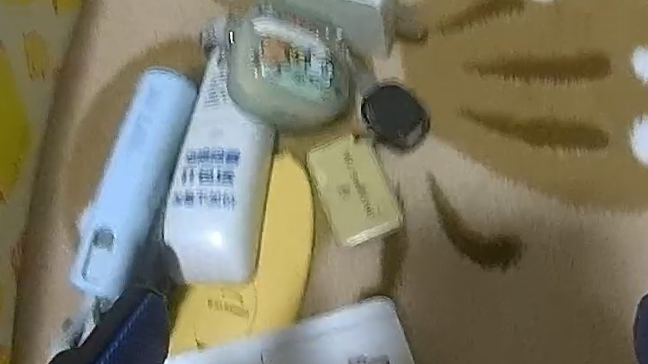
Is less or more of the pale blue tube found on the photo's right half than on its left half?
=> less
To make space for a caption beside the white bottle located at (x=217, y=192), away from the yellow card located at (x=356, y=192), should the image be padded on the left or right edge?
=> left
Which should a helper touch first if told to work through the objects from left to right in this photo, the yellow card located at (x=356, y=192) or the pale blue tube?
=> the pale blue tube
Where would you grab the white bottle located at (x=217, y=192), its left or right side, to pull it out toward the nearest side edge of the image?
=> left
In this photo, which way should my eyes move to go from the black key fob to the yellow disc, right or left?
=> left
